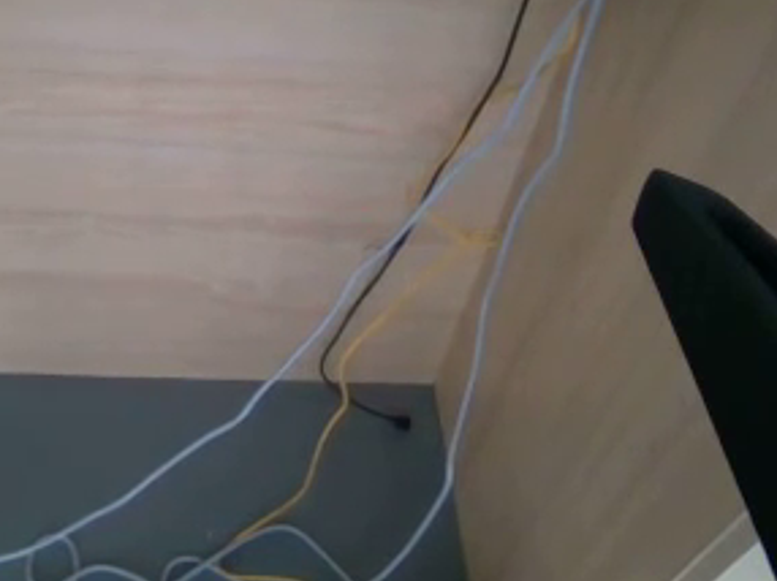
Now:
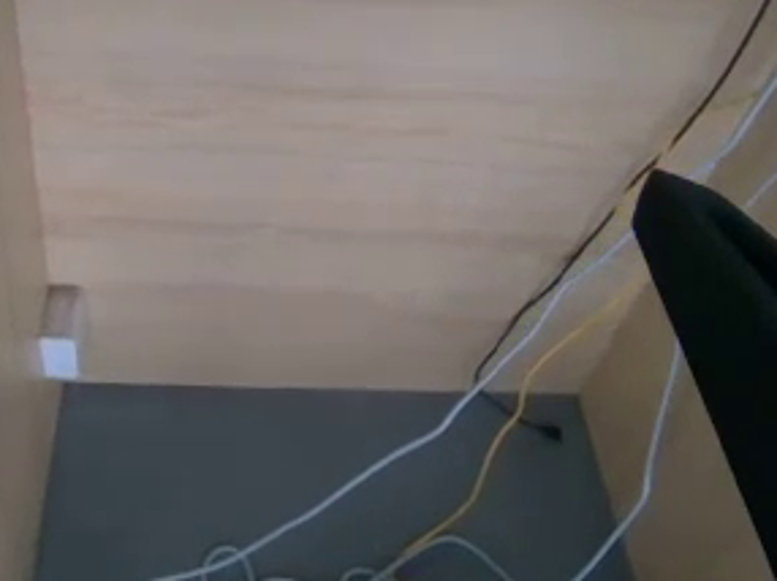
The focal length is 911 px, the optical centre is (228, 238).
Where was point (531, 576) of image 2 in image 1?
[356, 565]
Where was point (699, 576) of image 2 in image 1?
[505, 566]
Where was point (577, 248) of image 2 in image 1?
[399, 235]
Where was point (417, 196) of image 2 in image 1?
[223, 182]
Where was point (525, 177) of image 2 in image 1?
[329, 163]
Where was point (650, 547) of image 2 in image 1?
[474, 537]
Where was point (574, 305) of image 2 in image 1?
[406, 294]
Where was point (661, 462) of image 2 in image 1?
[482, 452]
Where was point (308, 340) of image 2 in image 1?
[147, 328]
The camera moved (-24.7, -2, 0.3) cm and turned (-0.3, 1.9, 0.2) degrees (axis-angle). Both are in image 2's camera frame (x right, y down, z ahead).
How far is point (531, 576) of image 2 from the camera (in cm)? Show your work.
In image 1: (356, 565)
Lens distortion: small
With the camera's turn undone = (356, 565) rotated by (0.3, -1.9, -0.2) degrees = (326, 558)
Disparity in x = 326 − 531 = -205 px
Pixels from centre = 326 − 228 = 98 px
Depth = (focal length × move right − pixels from centre × move ahead) ÷ disparity = (911 × (-24.7) − 98 × 0.3) ÷ (-205) = (-22501.7 − 29.4) ÷ (-205) = -22531.1 ÷ (-205) = 109.9 cm
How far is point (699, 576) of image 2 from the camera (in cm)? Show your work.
In image 1: (505, 566)
Lens distortion: small
With the camera's turn undone = (505, 566) rotated by (0.3, -1.9, -0.2) degrees = (473, 557)
Disparity in x = 473 − 699 = -226 px
Pixels from centre = 473 − 228 = 245 px
Depth = (focal length × move right − pixels from centre × move ahead) ÷ disparity = (911 × (-24.7) − 245 × 0.3) ÷ (-226) = (-22501.7 − 73.5) ÷ (-226) = -22575.2 ÷ (-226) = 99.9 cm
